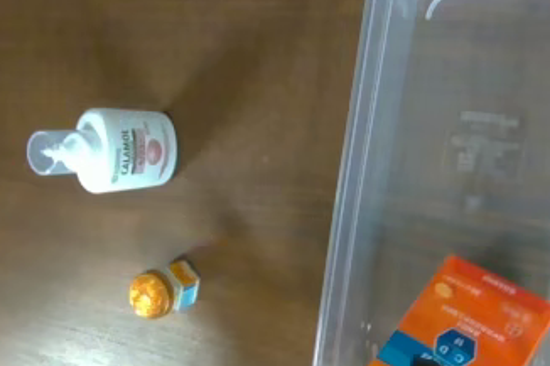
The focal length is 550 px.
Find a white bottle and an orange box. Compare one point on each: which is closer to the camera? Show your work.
White bottle: at (120, 149), depth ≈ 40.9 cm
Orange box: at (476, 322), depth ≈ 30.6 cm
Compare the depths: 30.6 < 40.9
Closer to the camera: orange box
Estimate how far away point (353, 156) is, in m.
0.310
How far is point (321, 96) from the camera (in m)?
0.415
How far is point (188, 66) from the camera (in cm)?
46.8
